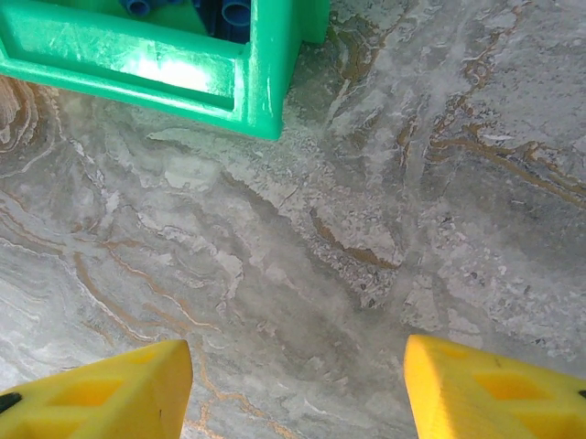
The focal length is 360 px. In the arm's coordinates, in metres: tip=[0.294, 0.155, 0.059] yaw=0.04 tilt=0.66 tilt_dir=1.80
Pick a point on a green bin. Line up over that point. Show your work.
Green bin: pixel (265, 82)
Where the gripper would land: (314, 335)
Error right in the picture ≈ -0.009 m
Error up in the picture ≈ 0.079 m
Picture right, in the arm's axes = (cos(yaw), sin(yaw)) = (cos(0.04), sin(0.04)) = (0.999, 0.040)
Picture up, in the arm's axes = (-sin(yaw), cos(yaw)) = (-0.040, 0.999)
Move = error right · picture right + error up · picture up = -0.009 · (0.999, 0.040) + 0.079 · (-0.040, 0.999) = (-0.012, 0.079) m
New position = tip + move = (0.294, 0.155) + (-0.012, 0.079) = (0.282, 0.234) m
Length of the move = √((-0.012)² + 0.079²) = 0.080 m
Lined up to begin with (within 0.02 m)? 0.080 ≥ 0.02, so no
